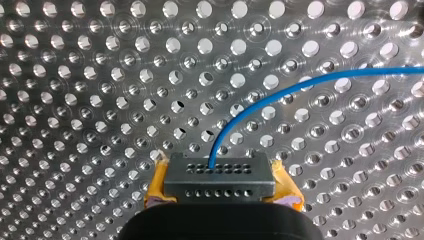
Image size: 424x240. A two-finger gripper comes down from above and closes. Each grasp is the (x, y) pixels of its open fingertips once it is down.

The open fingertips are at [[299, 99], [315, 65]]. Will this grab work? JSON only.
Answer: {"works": false, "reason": "slips"}

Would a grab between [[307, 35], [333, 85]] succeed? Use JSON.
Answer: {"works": false, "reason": "slips"}

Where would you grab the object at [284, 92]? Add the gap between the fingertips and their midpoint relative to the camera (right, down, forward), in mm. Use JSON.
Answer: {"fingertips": [[283, 60], [306, 108]], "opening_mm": 32, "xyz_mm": [47, -25, 174]}

